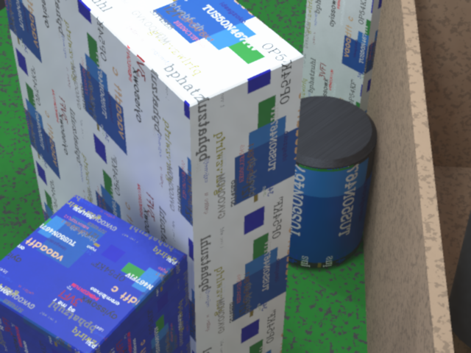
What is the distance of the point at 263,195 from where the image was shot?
1.594 ft

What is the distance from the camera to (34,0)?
0.521 meters

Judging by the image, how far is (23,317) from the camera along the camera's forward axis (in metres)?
0.456

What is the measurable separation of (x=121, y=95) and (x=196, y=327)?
0.134m

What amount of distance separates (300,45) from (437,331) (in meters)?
0.540

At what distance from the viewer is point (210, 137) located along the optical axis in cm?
43.4

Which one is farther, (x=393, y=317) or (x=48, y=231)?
(x=393, y=317)

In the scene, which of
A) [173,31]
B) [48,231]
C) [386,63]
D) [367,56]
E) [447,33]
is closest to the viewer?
[173,31]

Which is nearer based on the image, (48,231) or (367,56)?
(48,231)

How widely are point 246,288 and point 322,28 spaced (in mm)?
322

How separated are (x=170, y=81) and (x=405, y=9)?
213mm

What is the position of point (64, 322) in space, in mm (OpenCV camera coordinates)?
(-79, 67, 453)

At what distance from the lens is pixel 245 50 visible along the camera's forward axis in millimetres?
441

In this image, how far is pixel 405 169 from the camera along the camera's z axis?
0.532 m

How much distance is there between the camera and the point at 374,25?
2.479ft

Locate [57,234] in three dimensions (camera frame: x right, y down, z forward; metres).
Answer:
(-0.089, 0.029, 0.492)

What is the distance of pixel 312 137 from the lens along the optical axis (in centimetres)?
66.6

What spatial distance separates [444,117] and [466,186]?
0.062 m

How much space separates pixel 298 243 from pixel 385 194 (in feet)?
0.353

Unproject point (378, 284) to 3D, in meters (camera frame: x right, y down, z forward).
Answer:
(0.091, 0.069, 0.629)

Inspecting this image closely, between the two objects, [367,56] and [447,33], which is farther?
[367,56]

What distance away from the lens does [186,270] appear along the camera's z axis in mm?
492

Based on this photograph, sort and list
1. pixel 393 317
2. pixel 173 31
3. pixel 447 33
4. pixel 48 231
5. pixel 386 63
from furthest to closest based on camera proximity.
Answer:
pixel 447 33
pixel 386 63
pixel 393 317
pixel 48 231
pixel 173 31
